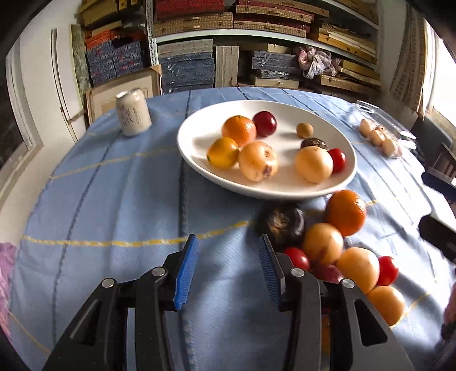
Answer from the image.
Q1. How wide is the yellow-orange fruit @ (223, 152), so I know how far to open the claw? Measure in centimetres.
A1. 3.4

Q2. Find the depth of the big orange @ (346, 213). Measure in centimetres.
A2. 13.4

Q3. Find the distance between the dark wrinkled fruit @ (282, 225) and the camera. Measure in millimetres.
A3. 147

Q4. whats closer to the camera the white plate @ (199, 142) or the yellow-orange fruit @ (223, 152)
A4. yellow-orange fruit

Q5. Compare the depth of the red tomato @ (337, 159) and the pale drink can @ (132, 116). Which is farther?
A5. pale drink can

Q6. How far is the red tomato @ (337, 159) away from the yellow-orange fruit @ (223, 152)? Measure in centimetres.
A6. 14.4

